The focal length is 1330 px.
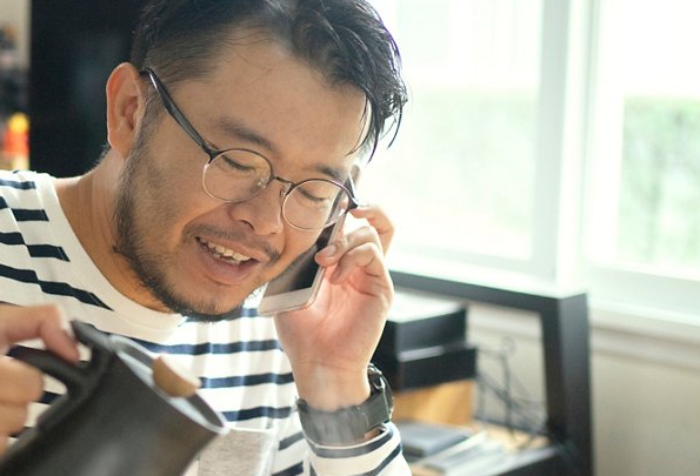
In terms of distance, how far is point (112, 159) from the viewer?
4.28 feet

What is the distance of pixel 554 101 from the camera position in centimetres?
239

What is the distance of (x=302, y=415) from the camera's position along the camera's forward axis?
134cm

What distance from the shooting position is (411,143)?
2695 millimetres

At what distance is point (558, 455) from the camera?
2.13 m

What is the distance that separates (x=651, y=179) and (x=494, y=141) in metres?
0.31

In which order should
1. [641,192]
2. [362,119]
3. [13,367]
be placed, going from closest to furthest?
[13,367]
[362,119]
[641,192]

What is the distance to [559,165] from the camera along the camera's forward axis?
7.87ft

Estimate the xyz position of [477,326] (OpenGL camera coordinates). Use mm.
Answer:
(230, -162, -2457)

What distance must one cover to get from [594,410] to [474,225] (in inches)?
17.8

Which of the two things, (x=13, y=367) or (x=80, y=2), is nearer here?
(x=13, y=367)

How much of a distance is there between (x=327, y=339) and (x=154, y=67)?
32 cm

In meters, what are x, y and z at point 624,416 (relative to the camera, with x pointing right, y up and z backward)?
(0.46, -0.30, -2.29)

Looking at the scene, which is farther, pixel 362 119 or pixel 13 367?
pixel 362 119

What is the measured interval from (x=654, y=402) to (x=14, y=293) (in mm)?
1324

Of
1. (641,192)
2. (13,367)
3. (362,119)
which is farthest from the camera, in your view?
(641,192)

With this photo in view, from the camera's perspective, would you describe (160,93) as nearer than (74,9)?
Yes

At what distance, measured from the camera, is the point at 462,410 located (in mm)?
2255

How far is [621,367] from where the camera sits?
2283 millimetres

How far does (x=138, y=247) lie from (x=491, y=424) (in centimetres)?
123

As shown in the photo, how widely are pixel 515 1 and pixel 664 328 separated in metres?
0.68

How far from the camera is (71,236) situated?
50.4 inches

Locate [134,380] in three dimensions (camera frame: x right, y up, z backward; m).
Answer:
(-0.13, -0.08, -0.77)
